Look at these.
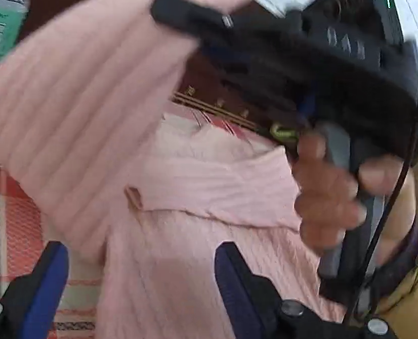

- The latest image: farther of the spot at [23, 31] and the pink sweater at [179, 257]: spot at [23, 31]
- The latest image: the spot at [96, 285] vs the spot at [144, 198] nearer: spot at [96, 285]
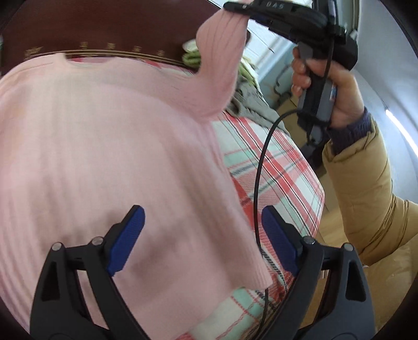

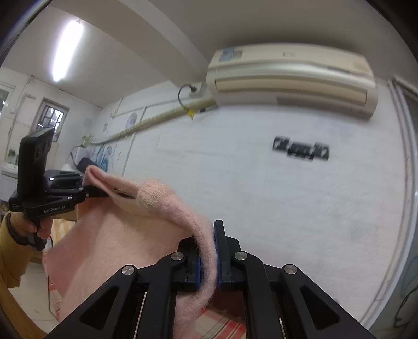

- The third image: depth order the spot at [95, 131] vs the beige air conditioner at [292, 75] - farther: spot at [95, 131]
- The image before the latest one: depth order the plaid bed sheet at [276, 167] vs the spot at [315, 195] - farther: spot at [315, 195]
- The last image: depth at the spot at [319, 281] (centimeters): 41.6
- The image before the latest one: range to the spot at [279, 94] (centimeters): 105.6
